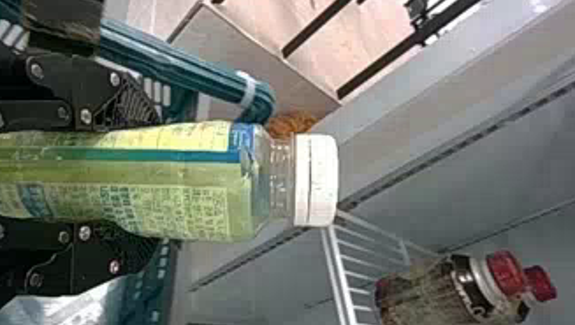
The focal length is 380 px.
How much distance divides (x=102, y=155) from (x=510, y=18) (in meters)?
0.279

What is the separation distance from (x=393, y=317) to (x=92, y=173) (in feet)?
1.002

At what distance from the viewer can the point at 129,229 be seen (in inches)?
6.25

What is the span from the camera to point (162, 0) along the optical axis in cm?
113.0

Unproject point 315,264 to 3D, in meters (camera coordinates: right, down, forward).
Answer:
(0.041, 0.151, 0.560)

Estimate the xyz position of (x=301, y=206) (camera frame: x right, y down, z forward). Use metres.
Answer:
(0.006, 0.019, 0.160)

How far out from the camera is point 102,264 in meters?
0.143

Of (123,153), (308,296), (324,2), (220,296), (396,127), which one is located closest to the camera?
(123,153)

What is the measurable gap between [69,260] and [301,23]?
4.773 feet

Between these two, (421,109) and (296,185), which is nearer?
(296,185)

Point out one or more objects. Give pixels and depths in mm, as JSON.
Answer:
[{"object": "white-capped bottle", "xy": [201, 183], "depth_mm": 146}]

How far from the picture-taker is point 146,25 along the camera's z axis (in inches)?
45.09

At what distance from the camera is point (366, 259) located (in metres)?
0.472

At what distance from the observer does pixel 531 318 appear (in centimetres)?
52.7

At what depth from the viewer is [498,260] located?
326 mm

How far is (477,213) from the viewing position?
504mm

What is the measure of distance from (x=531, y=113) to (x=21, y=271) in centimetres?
38.0

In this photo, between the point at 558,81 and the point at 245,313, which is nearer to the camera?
the point at 558,81
